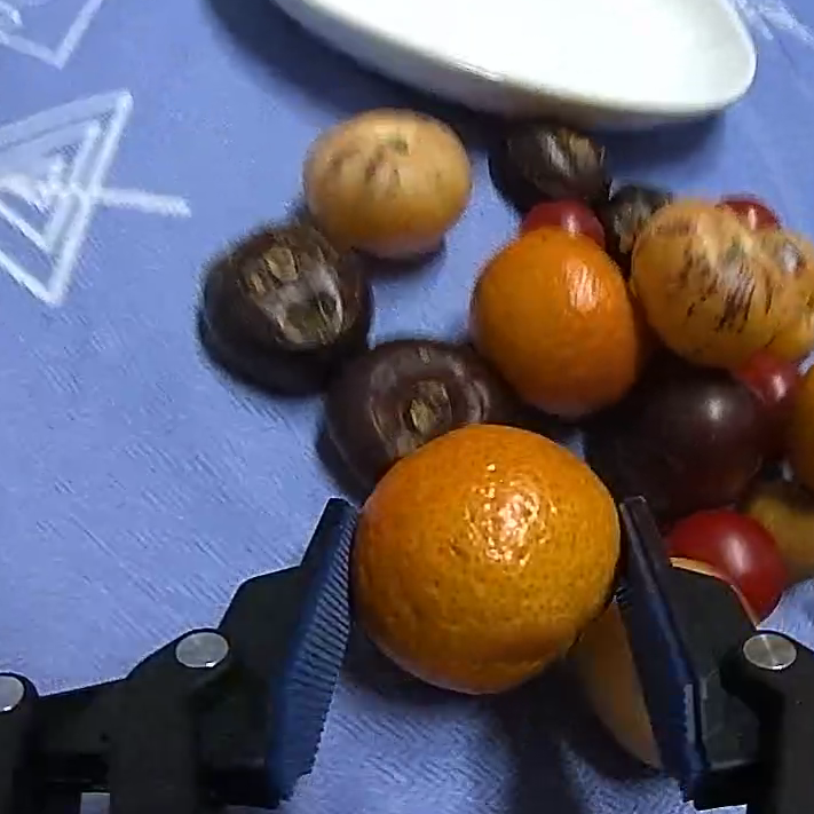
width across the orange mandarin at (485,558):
4.1 cm
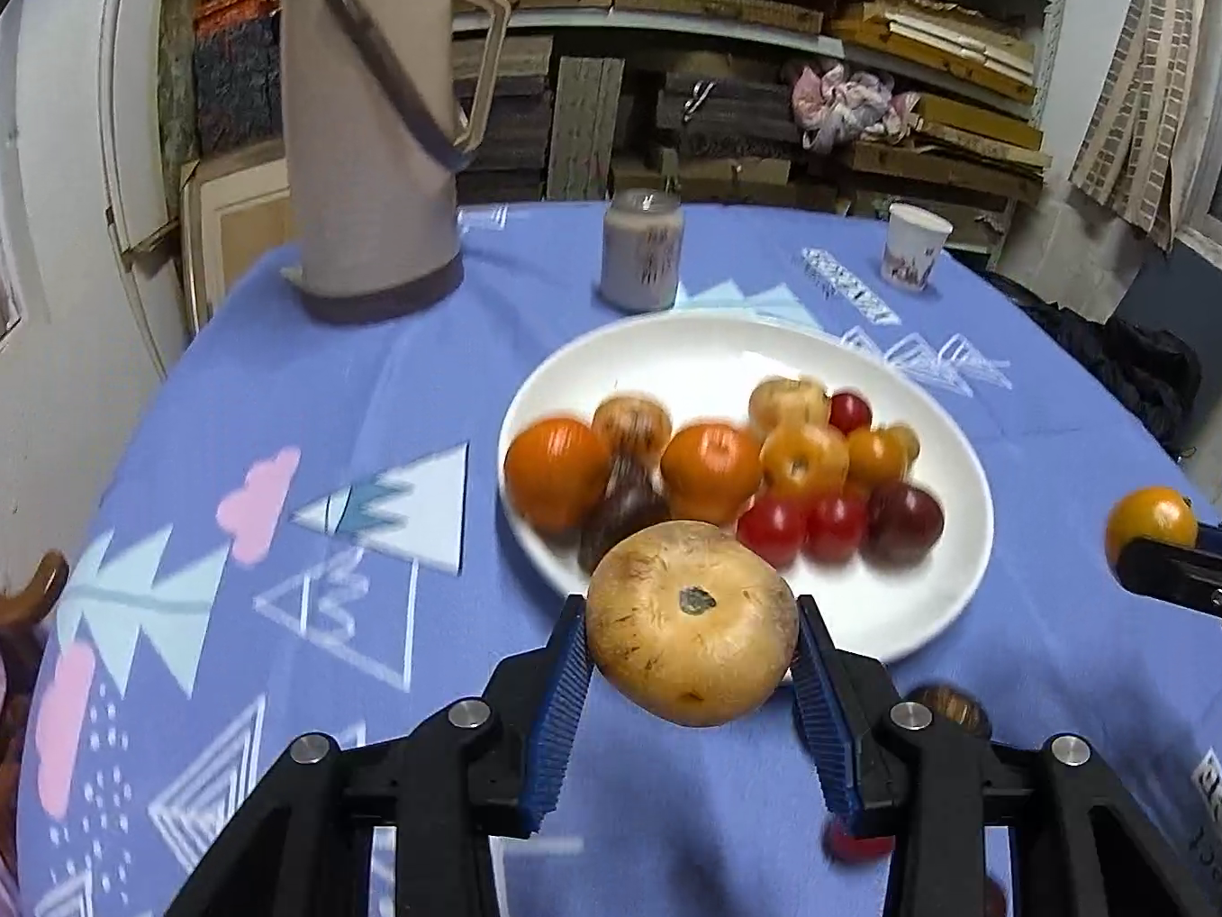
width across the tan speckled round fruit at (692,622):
4.3 cm
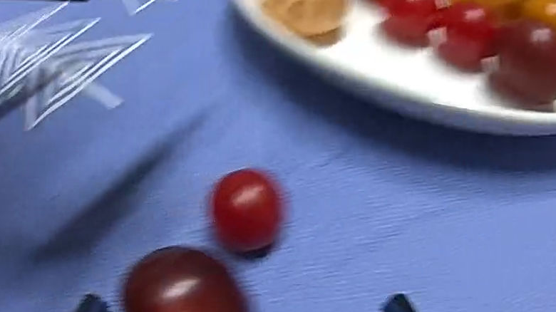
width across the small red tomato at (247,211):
2.5 cm
